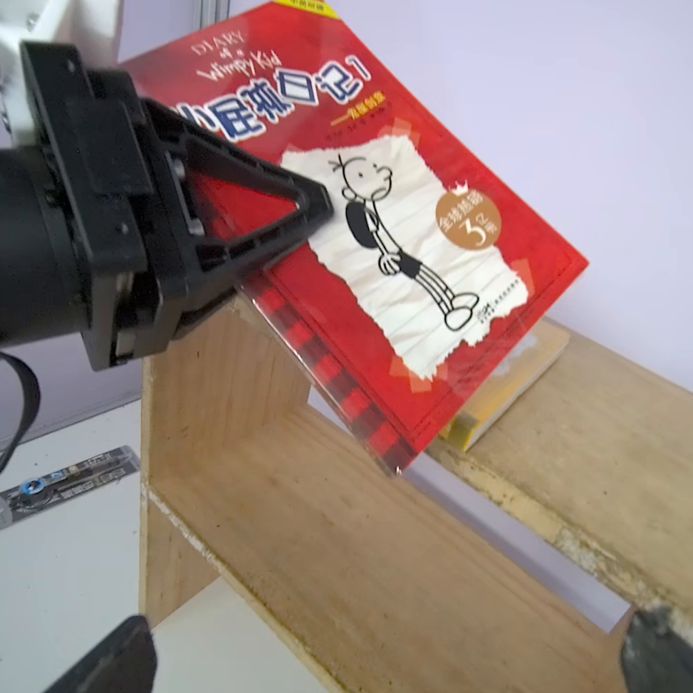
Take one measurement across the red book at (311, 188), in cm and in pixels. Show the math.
Real span ≈ 21.1 cm
Edge pixels: (167, 44), (493, 370)
Apparent span = √((493 − 167)² + (370 − 44)²) = 461 px
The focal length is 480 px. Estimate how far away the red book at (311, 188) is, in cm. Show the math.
Distance from the camera = focal length × real span ÷ apparent span = 480 × 21.1 ÷ 461 = 22.0 cm
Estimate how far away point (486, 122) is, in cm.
53.3
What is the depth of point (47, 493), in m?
0.622
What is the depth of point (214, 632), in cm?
54.3
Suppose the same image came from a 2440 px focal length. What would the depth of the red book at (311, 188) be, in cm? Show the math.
Distance from the camera = focal length × real span ÷ apparent span = 2440 × 21.1 ÷ 461 = 111.7 cm
